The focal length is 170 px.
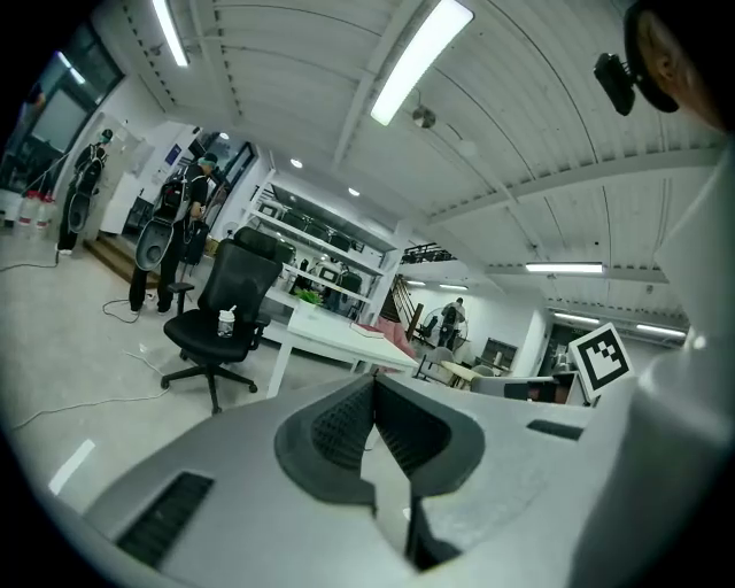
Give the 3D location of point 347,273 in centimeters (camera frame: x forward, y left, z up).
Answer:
(220.0, 29.7, 22.0)

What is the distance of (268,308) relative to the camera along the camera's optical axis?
242.7cm

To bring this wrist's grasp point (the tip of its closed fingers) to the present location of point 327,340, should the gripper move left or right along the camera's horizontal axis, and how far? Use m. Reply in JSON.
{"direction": "left", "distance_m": 0.212}

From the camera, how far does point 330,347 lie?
32.30 inches

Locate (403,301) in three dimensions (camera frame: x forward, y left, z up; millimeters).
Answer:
(6031, -1173, -372)

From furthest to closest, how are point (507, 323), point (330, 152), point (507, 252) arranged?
point (507, 323)
point (507, 252)
point (330, 152)

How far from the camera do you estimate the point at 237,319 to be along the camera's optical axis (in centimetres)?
105.1

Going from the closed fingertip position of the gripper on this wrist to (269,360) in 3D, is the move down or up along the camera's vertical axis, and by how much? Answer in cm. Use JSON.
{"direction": "down", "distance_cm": 68.0}

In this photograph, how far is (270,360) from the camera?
162.7 cm

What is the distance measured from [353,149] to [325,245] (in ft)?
4.91

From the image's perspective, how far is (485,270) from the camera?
3.68 m

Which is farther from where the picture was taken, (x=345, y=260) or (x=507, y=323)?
(x=507, y=323)

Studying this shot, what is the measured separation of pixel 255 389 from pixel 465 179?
3.06 metres

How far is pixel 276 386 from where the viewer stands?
0.74m

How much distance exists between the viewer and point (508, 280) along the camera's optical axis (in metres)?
3.73

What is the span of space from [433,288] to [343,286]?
15.533 ft

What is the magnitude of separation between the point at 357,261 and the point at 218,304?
1.51 meters

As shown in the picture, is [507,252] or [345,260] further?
[507,252]

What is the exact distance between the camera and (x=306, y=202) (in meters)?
1.89

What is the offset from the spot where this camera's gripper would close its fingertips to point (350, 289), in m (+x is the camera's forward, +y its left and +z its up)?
(2.121, 0.264, 0.066)

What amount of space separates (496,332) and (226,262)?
209.58 inches

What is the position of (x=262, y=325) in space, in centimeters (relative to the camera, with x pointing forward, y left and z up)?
(86.1, 60.1, -19.3)

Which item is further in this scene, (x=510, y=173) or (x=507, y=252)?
(x=507, y=252)

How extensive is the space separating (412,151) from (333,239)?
147.5 centimetres

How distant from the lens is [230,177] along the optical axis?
15.008ft

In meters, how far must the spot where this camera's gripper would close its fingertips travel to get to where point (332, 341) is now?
0.75

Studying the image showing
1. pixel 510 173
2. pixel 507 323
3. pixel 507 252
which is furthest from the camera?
pixel 507 323
